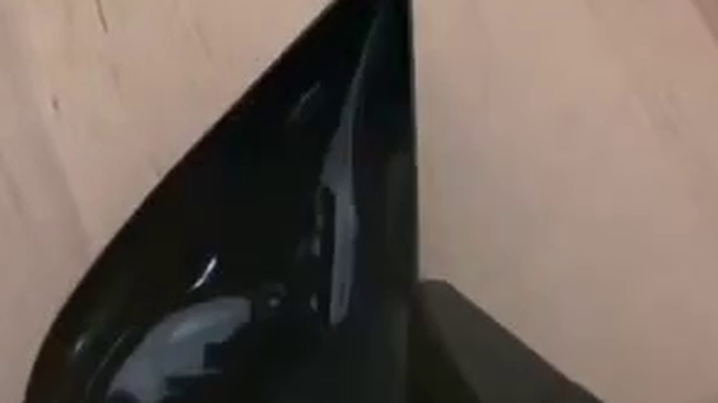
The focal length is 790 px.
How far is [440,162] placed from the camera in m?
0.128

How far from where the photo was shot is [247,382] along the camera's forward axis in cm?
10.5

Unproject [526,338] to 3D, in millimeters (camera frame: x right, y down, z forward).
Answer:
(26, 21, 123)

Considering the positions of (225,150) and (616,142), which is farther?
(616,142)

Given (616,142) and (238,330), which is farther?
(616,142)

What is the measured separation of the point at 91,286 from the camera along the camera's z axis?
108 millimetres

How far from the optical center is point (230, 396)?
10.5 centimetres

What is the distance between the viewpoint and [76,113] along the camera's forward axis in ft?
0.405

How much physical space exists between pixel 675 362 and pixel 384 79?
0.064 meters

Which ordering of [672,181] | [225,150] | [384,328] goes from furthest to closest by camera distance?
[672,181] → [225,150] → [384,328]

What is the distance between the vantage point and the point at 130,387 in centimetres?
10.6

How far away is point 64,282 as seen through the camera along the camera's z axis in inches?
4.63

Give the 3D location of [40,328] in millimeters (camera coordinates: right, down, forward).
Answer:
(-47, 19, 116)

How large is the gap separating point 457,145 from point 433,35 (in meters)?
0.020

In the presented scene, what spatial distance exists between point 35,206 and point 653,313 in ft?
0.321

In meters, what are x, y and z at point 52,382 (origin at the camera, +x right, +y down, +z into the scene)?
(-0.042, 0.025, 0.107)

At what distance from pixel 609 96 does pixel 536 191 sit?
2.2 cm

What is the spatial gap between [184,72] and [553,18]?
0.208 ft

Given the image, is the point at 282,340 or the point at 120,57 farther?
the point at 120,57

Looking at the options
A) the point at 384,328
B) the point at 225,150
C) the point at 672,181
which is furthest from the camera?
the point at 672,181

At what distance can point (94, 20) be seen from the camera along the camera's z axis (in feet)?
0.417

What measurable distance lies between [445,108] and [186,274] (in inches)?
2.00

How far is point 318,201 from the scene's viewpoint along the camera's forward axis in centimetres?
10.9
